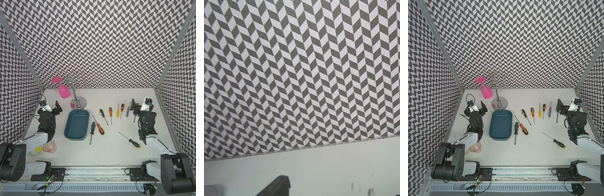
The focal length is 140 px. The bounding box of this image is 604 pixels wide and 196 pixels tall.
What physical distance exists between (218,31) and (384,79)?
19.83 inches

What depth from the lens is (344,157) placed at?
43.7cm

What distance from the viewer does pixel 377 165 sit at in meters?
0.361

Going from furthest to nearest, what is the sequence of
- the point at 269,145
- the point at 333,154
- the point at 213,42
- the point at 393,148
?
the point at 269,145, the point at 213,42, the point at 333,154, the point at 393,148

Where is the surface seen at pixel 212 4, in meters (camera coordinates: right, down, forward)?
(-0.224, -0.232, 0.477)

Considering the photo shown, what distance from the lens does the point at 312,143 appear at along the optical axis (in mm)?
572

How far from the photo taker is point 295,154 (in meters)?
0.542

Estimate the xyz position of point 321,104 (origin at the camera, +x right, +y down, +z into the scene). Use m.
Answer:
(0.071, 0.023, 0.506)

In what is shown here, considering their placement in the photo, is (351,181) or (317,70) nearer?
(351,181)

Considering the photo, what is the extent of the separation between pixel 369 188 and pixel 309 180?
165 mm

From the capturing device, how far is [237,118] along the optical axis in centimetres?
62.2

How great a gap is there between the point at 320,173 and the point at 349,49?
34.6cm

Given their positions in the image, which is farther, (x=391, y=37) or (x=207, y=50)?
(x=207, y=50)

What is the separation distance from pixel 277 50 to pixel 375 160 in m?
0.421

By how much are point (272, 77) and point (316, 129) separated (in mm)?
227

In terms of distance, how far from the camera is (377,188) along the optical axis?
12.14 inches

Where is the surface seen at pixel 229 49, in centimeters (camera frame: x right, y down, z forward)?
(-20.2, -13.5, 51.9)

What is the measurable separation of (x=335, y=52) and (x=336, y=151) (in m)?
0.303

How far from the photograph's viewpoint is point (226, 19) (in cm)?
48.2

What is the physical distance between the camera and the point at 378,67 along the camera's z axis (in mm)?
395

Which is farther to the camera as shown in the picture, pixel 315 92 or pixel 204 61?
pixel 204 61

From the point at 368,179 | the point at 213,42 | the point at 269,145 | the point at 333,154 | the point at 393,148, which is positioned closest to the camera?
the point at 368,179

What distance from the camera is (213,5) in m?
0.477
